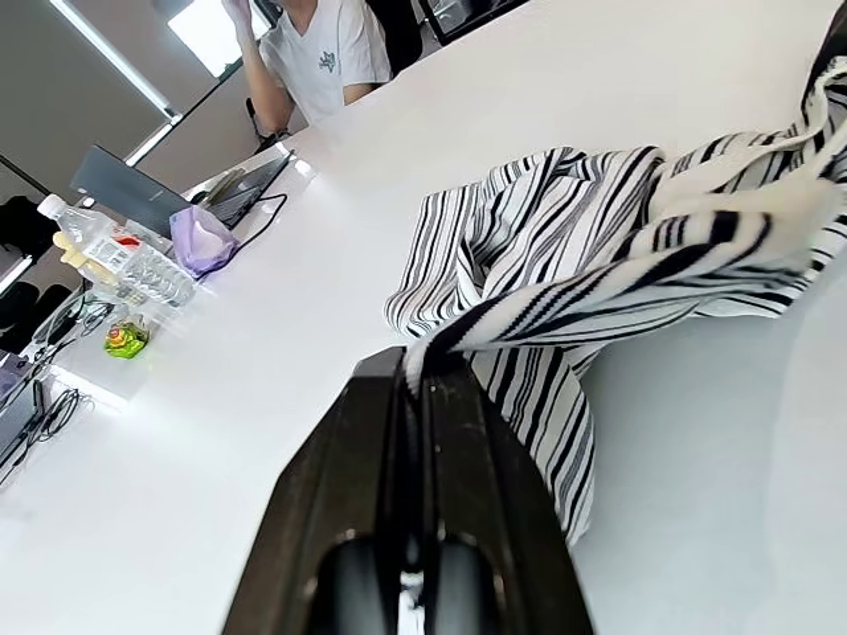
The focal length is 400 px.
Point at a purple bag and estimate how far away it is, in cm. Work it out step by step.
Pixel: (204, 244)
Edge pixels: (172, 215), (221, 264)
Span in the image = √((221 − 172)² + (264 − 215)²) = 69 px
Real span ≈ 11.9 cm
Depth = focal length × real span / span in the image = 400 × 11.9 / 69 = 69.0 cm
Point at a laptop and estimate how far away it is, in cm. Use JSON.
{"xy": [119, 185], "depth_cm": 74.2}
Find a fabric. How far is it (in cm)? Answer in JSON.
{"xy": [553, 258], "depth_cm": 21.1}
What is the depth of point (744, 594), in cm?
12.8
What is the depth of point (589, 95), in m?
0.365
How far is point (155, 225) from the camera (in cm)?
78.9
